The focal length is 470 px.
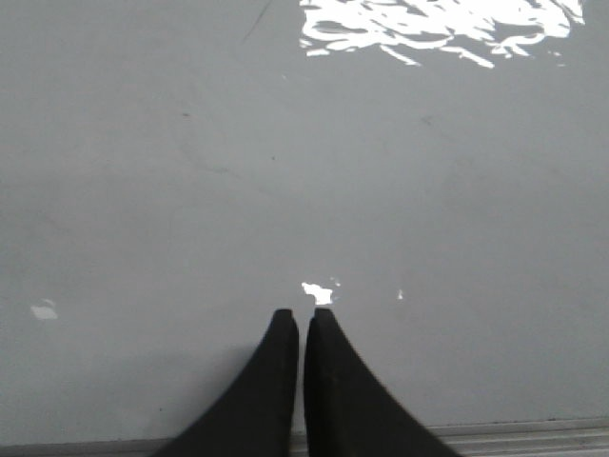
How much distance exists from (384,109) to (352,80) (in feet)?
0.048

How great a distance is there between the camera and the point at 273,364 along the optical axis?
8.6 cm

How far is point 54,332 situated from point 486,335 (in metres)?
0.134

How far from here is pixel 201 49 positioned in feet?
0.507

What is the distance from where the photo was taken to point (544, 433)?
150 mm

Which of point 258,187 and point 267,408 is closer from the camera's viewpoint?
point 267,408

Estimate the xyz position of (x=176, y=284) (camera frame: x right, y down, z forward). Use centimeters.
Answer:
(-4.0, 2.3, 14.6)

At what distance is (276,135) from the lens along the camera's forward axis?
5.99 inches

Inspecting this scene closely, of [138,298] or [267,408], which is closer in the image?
[267,408]

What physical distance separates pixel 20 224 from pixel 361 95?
115 mm

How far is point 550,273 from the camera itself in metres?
0.154

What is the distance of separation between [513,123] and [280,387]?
0.125 metres

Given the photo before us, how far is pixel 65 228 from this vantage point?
0.482ft

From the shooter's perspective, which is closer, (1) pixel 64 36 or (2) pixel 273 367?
(2) pixel 273 367

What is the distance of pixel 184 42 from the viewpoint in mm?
154

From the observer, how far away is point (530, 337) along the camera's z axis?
15.2cm

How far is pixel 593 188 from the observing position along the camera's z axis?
157 millimetres

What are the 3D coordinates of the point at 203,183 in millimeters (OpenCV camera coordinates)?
(-32, -8, 149)

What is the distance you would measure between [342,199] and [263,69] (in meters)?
0.050

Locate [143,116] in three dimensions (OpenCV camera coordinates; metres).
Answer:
(-0.052, -0.030, 0.152)
